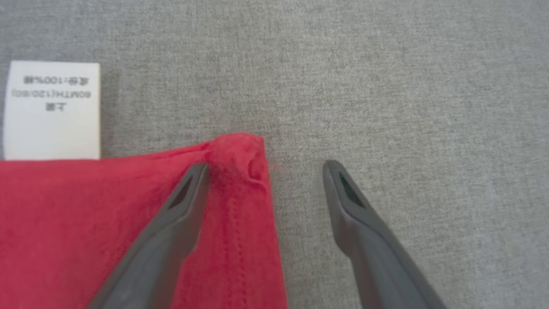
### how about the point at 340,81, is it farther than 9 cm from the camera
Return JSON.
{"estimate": true}

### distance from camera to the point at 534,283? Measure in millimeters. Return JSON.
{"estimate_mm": 115}

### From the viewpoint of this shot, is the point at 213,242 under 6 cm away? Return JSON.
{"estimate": false}

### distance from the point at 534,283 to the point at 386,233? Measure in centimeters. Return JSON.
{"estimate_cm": 9.9}

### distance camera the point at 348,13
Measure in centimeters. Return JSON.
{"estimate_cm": 12.9}

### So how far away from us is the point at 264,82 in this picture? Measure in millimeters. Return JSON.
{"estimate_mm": 115}

